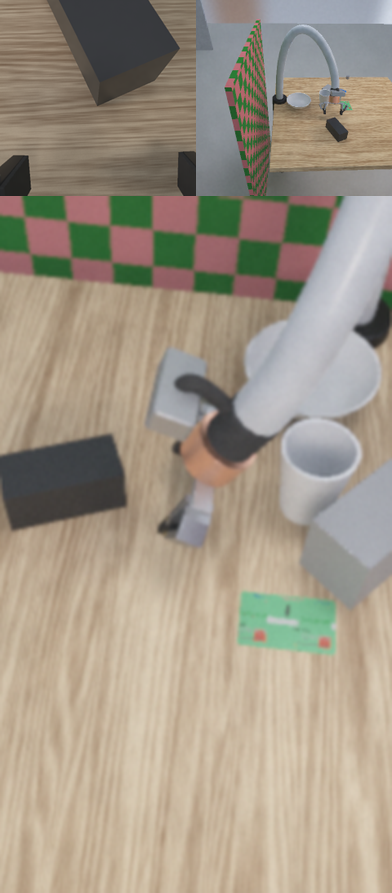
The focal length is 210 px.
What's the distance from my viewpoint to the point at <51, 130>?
Roughly 6.0 inches.

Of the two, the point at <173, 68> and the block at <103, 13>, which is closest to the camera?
The block at <103, 13> is nearer the lens.

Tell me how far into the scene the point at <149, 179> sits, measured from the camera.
5.8 inches, roughly.

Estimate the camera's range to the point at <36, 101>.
6.3 inches.

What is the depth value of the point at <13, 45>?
The depth is 6.8 inches.

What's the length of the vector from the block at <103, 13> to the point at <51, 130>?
I'd say 3.5 inches.

